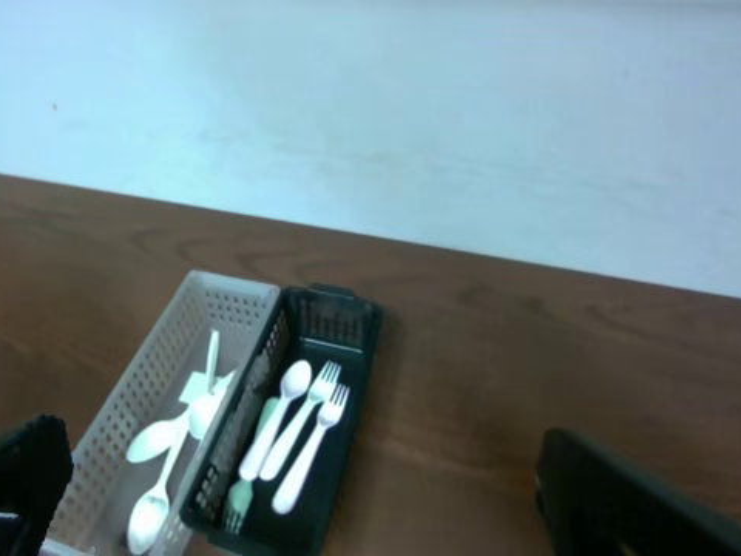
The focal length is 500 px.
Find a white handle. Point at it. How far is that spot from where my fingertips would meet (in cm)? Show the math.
Where the fingertips would meet: pixel (298, 460), depth ~ 9.5 cm
White handle: pixel (284, 499), depth ~ 51.4 cm
Forward = object depth - fingertip depth = 51.4 - 9.5 = 41.9 cm
Right of the fingertips ~ -1.5 cm
Down from the fingertips ~ 19.5 cm
Total distance = sqrt(forward**2 + right**2 + down**2) = sqrt(41.9**2 + (-1.5)**2 + 19.5**2) = 46.2 cm
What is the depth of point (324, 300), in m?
0.604
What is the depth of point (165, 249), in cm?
81.9
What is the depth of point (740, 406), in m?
0.560
